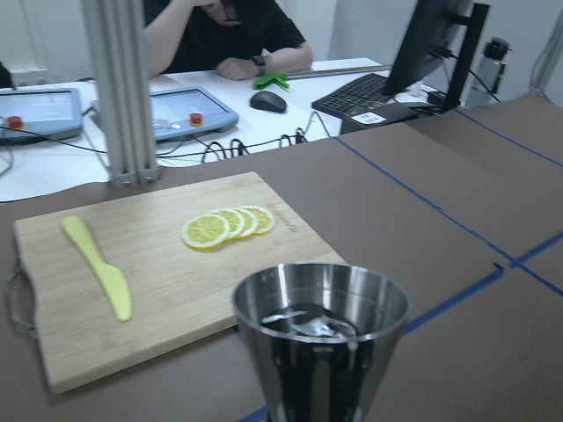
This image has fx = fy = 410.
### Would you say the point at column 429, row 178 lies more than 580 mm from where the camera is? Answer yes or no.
yes

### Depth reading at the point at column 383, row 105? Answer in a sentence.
From the lens, the point at column 383, row 105 is about 1113 mm away.

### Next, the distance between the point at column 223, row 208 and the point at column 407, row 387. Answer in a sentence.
The segment joining the point at column 223, row 208 and the point at column 407, row 387 has a length of 309 mm.

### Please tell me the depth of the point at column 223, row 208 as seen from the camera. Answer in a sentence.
The distance from the camera to the point at column 223, row 208 is 554 mm.

